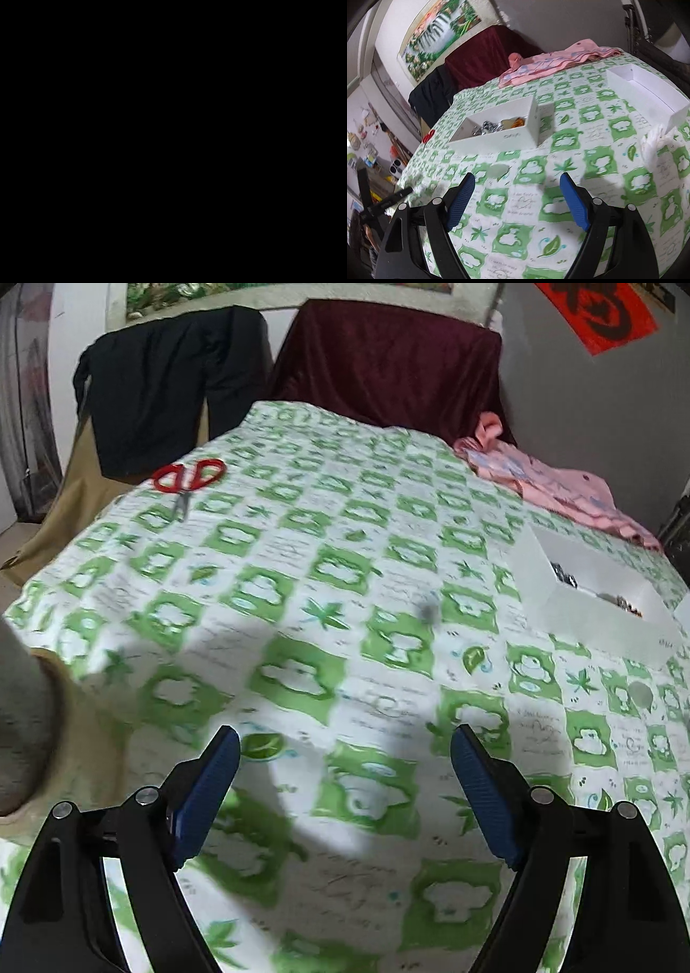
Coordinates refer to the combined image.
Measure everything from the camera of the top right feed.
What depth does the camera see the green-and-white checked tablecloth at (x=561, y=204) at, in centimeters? I'd say 12.6 cm.
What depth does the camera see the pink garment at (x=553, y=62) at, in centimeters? I'd say 40.8 cm.
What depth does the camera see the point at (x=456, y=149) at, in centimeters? I'd say 26.3 cm.
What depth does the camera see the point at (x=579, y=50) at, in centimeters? I'd say 48.0 cm.
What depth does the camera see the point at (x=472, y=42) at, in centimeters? I'd say 52.1 cm.
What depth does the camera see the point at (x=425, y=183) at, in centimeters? I'd say 26.7 cm.
